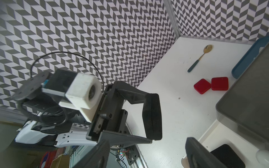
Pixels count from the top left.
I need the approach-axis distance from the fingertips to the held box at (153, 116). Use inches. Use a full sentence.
In the gripper's forward direction, the gap from the tips to the held box at (153, 116) measures 1.7 in.
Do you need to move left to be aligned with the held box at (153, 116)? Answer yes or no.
no
